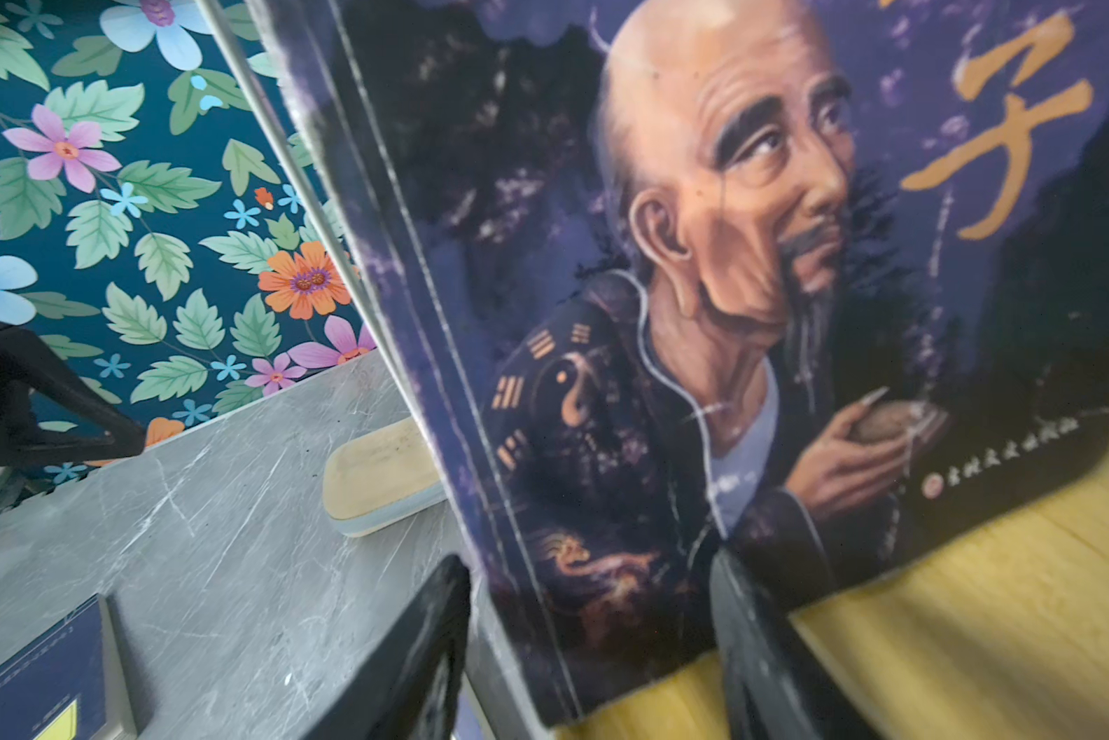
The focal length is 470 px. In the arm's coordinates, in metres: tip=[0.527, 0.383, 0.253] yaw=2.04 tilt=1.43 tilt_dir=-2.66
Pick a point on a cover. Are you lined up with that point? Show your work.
Cover: pixel (720, 227)
Where the gripper would land if lowered vertically: (579, 574)
Error right in the image ≈ 0.033 m
Error up in the image ≈ 0.029 m
Image right, in the arm's axes = (cos(yaw), sin(yaw)) = (cos(2.04), sin(2.04)) = (-0.452, 0.892)
Image up, in the arm's axes = (-sin(yaw), cos(yaw)) = (-0.892, -0.452)
Move = error right * image right + error up * image up = 0.033 * (-0.452, 0.892) + 0.029 * (-0.892, -0.452) = (-0.041, 0.016) m
New position = tip + move = (0.527, 0.383) + (-0.041, 0.016) = (0.486, 0.399) m
Length of the move = sqrt((-0.041)^2 + 0.016^2) = 0.044 m
Lined up (within 0.02 m)? 0.044 >= 0.02, so no
